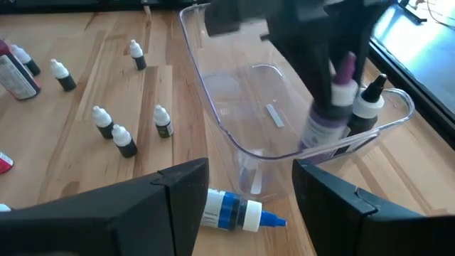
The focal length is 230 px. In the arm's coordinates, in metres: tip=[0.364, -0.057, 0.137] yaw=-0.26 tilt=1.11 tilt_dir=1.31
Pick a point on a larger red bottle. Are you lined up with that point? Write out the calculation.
Larger red bottle: pixel (18, 82)
Going straight down, the gripper lands at: (242, 254)
Gap right in the image ≈ -0.301 m
Gap up in the image ≈ 0.194 m
Image right, in the arm's axes = (cos(yaw), sin(yaw)) = (cos(-0.26), sin(-0.26)) = (0.966, -0.257)
Image up, in the arm's axes = (-sin(yaw), cos(yaw)) = (0.257, 0.966)
Move = gap right × image right + gap up × image up = -0.301 × (0.966, -0.257) + 0.194 × (0.257, 0.966) = (-0.241, 0.265) m
Target = tip + move = (0.364, -0.057) + (-0.241, 0.265) = (0.123, 0.208) m
Length of the move = √((-0.241)² + 0.265²) = 0.358 m
Lined up (within 0.02 m)? 0.358 ≥ 0.02, so no
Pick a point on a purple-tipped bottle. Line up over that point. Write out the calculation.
Purple-tipped bottle: pixel (328, 120)
Going straight down, the gripper lands at: (242, 254)
Gap right in the image ≈ 0.074 m
Gap up in the image ≈ 0.083 m
Image right, in the arm's axes = (cos(yaw), sin(yaw)) = (cos(-0.26), sin(-0.26)) = (0.966, -0.257)
Image up, in the arm's axes = (-sin(yaw), cos(yaw)) = (0.257, 0.966)
Move = gap right × image right + gap up × image up = 0.074 × (0.966, -0.257) + 0.083 × (0.257, 0.966) = (0.093, 0.061) m
Target = tip + move = (0.364, -0.057) + (0.093, 0.061) = (0.457, 0.004) m
Length of the move = √(0.093² + 0.061²) = 0.111 m
Lined up before moving (within 0.02 m)? 0.111 ≥ 0.02, so no
